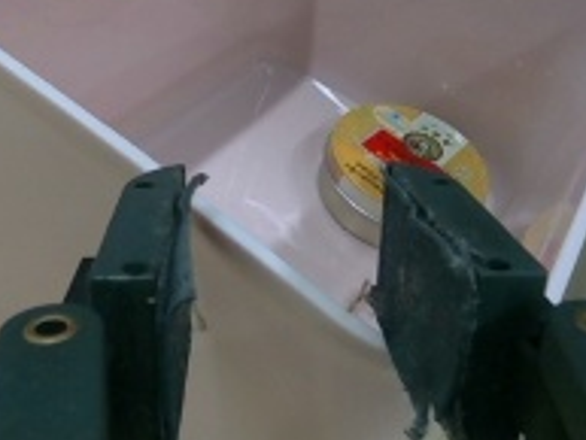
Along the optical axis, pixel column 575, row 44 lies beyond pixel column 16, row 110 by 14 cm.
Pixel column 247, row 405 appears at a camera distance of 13 cm.
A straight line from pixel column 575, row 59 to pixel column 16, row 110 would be 22 cm long.
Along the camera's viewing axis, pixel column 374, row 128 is 28 cm out.
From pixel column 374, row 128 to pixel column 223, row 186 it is 7 cm.
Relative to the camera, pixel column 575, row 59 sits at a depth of 27 cm.
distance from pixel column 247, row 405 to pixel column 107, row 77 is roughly 15 cm
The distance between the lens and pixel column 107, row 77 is 24 cm.
